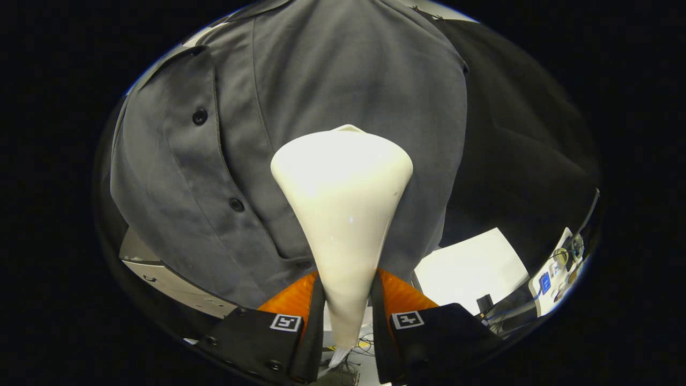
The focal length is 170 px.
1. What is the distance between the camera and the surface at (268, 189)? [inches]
5.7
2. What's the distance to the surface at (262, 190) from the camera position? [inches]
5.6
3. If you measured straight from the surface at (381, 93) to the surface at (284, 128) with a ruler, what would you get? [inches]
3.7
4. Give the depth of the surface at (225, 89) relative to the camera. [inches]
3.6
